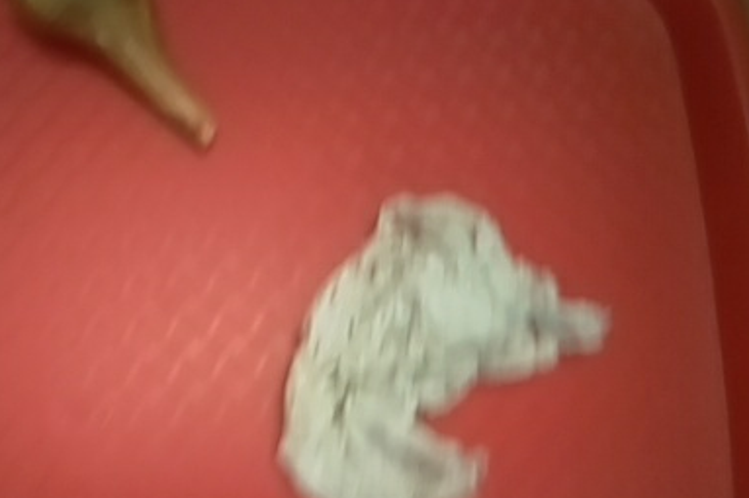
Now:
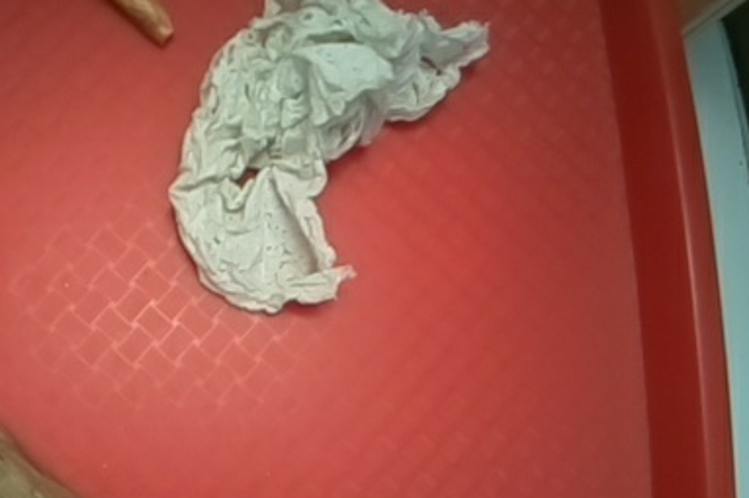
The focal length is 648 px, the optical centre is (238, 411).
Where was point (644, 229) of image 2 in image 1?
[738, 334]
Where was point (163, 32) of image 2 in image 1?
[205, 136]
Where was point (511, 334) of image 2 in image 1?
[590, 454]
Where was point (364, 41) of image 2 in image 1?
moved
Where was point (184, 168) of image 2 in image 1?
moved
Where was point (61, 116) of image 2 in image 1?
[100, 232]
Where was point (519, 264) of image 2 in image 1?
[598, 376]
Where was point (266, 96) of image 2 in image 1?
moved
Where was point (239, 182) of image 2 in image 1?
moved
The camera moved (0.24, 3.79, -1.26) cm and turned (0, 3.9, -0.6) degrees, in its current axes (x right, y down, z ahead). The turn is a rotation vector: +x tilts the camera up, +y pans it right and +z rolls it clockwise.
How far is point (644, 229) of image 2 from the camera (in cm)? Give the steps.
Match in image 1: (738, 334)
Lens distortion: too large to triangulate
Depth ~ 20.0 cm
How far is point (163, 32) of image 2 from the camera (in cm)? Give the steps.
Match in image 1: (205, 136)
Lens distortion: too large to triangulate
Depth ~ 19.2 cm
